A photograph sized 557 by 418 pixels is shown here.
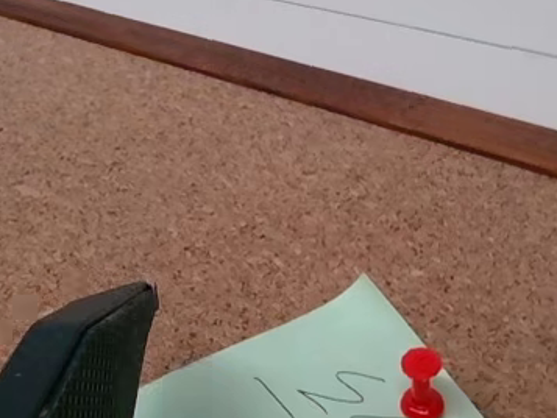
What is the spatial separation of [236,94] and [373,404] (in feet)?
0.371

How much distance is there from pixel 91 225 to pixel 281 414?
0.230ft

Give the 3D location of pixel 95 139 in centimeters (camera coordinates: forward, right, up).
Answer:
(17.8, -5.2, 1.9)

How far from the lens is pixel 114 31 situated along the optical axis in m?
0.226

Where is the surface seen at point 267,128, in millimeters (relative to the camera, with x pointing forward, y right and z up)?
(175, -3, 22)

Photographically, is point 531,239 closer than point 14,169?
Yes

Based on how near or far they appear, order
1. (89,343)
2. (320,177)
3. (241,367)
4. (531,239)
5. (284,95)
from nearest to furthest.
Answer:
(89,343) → (241,367) → (531,239) → (320,177) → (284,95)

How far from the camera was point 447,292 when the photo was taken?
0.126 meters

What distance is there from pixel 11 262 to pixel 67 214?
18mm

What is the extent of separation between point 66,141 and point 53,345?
0.115 metres

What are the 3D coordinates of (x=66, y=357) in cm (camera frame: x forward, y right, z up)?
(7.1, -2.4, -1.7)

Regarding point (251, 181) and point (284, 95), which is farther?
point (284, 95)

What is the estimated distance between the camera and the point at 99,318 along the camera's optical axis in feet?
0.265

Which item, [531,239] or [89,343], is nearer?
[89,343]

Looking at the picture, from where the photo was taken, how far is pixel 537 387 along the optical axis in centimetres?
10.7

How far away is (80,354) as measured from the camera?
2.82 inches

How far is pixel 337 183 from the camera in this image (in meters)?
0.155

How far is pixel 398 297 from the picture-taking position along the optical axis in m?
0.126

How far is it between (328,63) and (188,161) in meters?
0.085

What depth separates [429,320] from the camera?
121 mm

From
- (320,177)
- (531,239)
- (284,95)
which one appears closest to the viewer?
(531,239)

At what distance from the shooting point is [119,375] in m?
0.084
